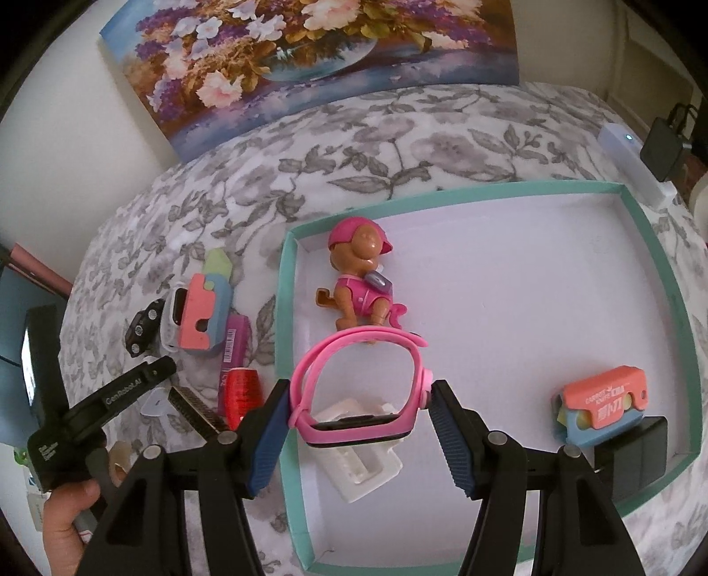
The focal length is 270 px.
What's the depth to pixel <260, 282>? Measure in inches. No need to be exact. 8
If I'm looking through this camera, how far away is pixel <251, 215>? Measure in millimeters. 249
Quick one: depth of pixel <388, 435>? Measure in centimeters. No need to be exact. 10
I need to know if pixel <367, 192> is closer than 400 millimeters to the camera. Yes.
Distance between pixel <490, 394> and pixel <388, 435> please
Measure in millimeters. 76
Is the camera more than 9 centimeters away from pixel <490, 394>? Yes.
